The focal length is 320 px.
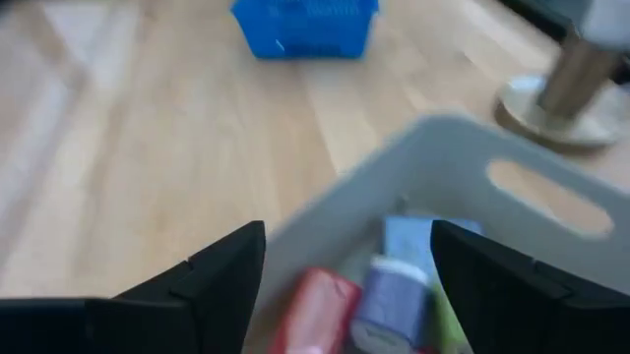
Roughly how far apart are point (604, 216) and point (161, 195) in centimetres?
31.7

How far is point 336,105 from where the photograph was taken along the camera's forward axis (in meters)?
0.304

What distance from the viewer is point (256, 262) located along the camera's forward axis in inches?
3.75

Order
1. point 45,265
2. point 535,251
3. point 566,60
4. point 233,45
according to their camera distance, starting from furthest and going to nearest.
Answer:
point 233,45, point 566,60, point 45,265, point 535,251

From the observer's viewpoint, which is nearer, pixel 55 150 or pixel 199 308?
pixel 199 308

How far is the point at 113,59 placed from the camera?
38.1 cm

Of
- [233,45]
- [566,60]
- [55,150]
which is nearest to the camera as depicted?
[566,60]

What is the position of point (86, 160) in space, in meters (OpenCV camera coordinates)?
(-0.198, -0.016, 0.271)

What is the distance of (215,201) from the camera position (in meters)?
0.238

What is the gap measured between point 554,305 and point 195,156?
26.0 centimetres

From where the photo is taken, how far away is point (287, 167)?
0.257 metres

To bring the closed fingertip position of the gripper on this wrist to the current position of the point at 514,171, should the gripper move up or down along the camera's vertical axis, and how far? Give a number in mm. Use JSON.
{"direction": "up", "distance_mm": 24}

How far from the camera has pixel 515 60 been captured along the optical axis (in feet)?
1.115

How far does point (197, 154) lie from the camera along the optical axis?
270mm

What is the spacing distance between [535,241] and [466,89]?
188mm

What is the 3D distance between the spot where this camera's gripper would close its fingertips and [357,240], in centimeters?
9.7

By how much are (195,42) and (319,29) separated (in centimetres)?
17.3

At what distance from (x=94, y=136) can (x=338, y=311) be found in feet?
0.908

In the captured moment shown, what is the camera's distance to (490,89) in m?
0.310

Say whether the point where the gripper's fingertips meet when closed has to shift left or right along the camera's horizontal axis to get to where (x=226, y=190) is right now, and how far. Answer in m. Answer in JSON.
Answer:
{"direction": "left", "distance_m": 0.079}

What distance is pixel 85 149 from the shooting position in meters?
0.280

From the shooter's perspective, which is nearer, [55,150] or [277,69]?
[55,150]

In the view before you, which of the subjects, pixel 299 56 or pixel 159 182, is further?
pixel 299 56

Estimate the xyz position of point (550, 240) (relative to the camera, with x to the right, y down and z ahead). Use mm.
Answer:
(123, 32, 166)

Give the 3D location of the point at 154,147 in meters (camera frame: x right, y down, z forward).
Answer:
(-0.142, -0.028, 0.278)

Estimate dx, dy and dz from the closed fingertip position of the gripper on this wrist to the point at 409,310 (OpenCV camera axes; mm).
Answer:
(31, 40, 33)

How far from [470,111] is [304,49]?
18.3 cm
